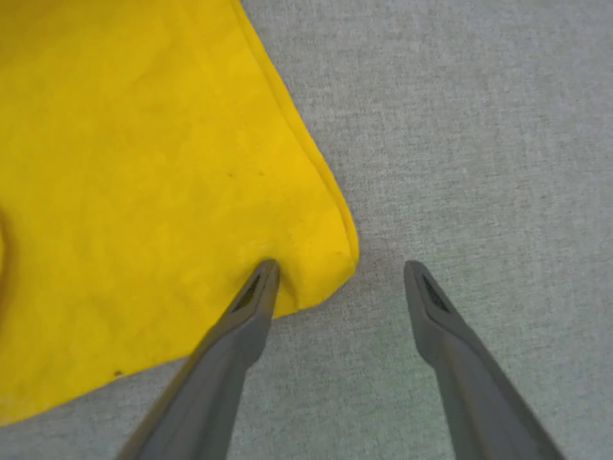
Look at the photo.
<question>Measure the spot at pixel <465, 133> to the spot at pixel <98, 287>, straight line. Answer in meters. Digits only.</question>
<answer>0.131</answer>
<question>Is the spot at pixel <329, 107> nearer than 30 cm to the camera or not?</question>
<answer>yes</answer>
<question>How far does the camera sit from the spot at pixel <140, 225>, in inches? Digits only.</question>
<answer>3.9</answer>
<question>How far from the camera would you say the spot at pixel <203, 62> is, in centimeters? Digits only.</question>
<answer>10.2</answer>
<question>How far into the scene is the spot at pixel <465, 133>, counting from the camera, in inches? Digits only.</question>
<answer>4.3</answer>
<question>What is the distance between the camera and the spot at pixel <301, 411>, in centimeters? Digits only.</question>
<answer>10.3</answer>
